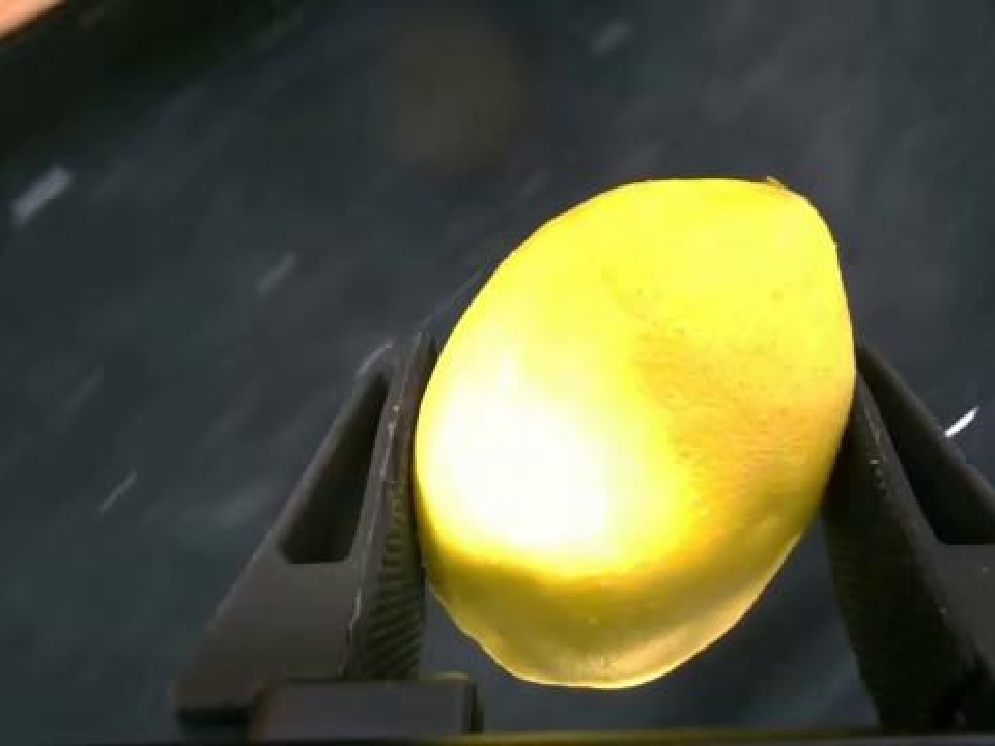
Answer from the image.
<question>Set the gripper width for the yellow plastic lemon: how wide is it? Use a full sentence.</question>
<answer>The yellow plastic lemon measures 2.4 inches across.</answer>
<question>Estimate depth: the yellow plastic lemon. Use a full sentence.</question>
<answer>The z-distance from the camera to the yellow plastic lemon is 3.2 inches.</answer>
